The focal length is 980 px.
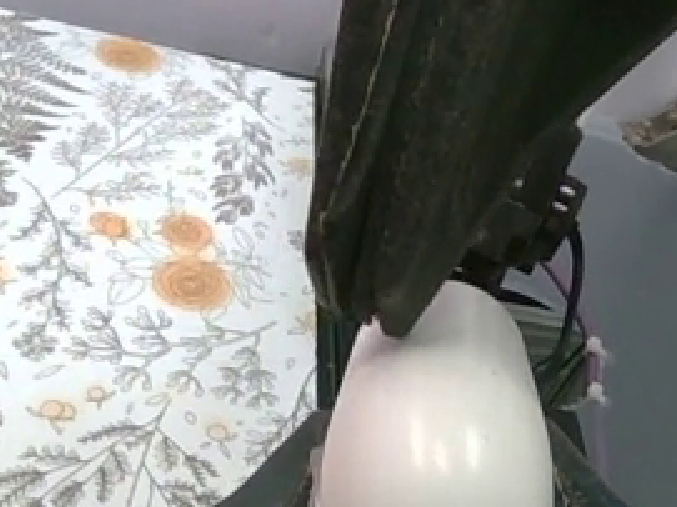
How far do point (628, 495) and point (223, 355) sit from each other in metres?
0.21

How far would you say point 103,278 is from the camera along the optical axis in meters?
0.49

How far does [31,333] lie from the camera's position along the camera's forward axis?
0.46 meters

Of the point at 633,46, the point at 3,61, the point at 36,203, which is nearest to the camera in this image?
the point at 633,46

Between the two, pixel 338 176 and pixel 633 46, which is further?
pixel 633 46

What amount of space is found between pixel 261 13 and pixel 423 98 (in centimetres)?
64.7

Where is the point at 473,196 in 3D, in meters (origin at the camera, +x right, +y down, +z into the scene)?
(0.014, -0.006, 0.103)

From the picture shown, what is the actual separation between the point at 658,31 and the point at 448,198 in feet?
0.15

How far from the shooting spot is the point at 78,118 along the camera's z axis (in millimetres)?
593

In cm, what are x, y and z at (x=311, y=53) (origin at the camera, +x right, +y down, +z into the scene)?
(-1.9, -14.7, 74.2)

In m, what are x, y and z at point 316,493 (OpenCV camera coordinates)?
(-0.002, 0.026, 0.105)

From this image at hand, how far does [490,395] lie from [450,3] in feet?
0.14

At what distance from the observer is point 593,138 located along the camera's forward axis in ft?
2.47

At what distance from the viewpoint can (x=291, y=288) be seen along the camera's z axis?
525 mm

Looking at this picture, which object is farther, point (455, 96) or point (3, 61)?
point (3, 61)

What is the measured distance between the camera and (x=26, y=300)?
1.543ft

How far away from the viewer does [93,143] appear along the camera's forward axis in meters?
0.58

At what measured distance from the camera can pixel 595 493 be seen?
0.350 ft

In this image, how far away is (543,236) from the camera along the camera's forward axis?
438mm

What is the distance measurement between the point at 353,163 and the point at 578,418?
436mm

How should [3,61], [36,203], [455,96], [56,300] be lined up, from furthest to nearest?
1. [3,61]
2. [36,203]
3. [56,300]
4. [455,96]
